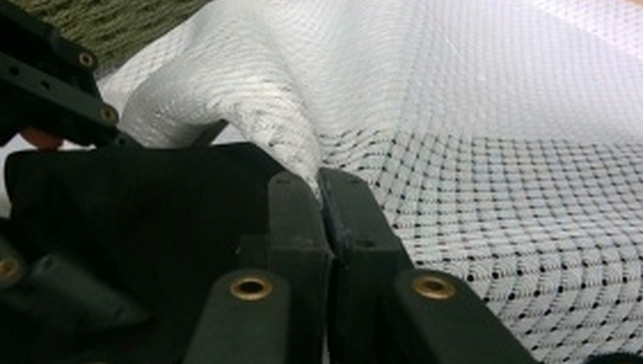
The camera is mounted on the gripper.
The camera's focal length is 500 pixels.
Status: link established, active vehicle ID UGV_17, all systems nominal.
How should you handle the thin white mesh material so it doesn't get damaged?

Gently, without snagging or yanking it

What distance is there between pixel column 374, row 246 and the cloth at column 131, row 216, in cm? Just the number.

11.2

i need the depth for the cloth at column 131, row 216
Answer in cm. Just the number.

16.8

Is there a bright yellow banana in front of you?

No, there isn't

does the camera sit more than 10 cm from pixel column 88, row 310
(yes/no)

yes

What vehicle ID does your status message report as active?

UGV_17

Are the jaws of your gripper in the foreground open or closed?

They are closed.

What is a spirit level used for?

It is used to check whether a surface is perfectly horizontal or vertical.

